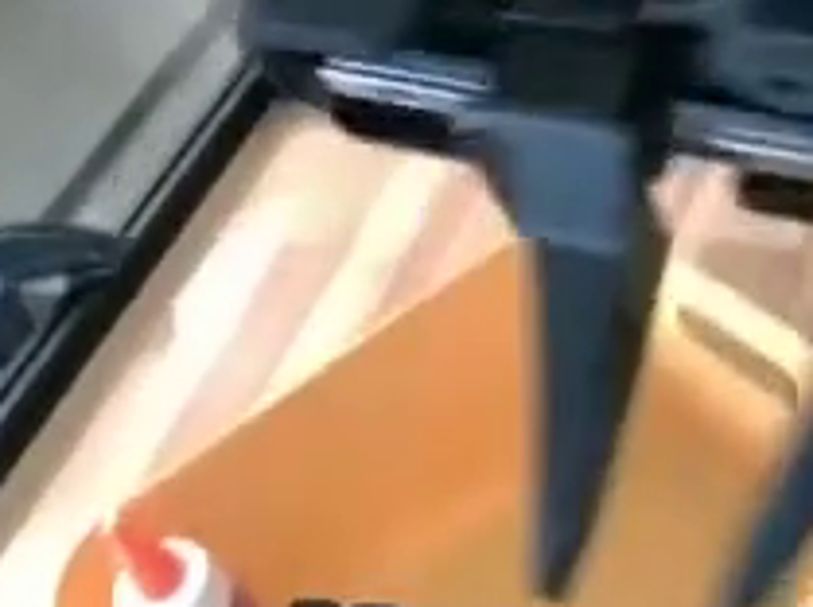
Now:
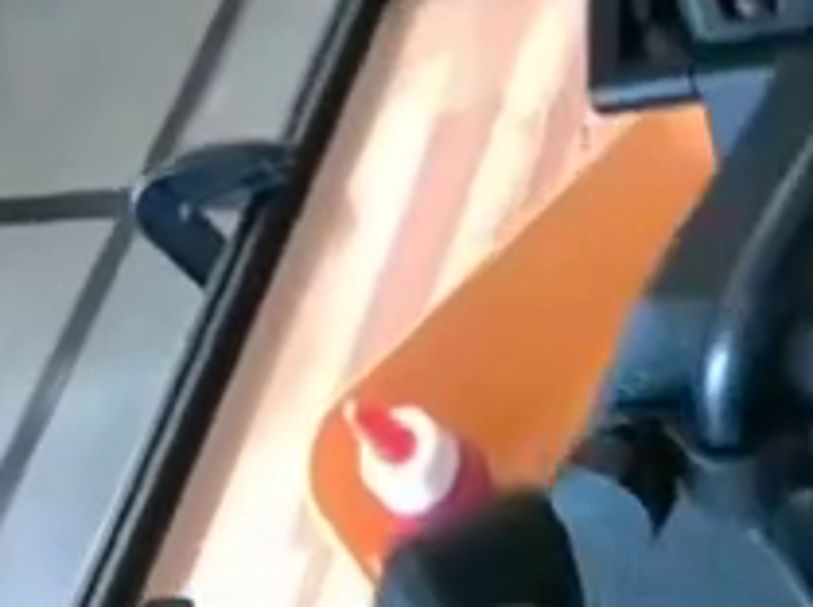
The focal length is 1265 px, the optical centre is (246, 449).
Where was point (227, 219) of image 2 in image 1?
[41, 306]
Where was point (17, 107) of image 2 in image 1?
out of view
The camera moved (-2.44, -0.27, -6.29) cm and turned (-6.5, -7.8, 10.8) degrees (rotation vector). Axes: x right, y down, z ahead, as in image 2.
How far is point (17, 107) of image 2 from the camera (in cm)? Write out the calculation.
Match in image 1: out of view, so can't triangulate
Depth by eye ~ 306.5 cm
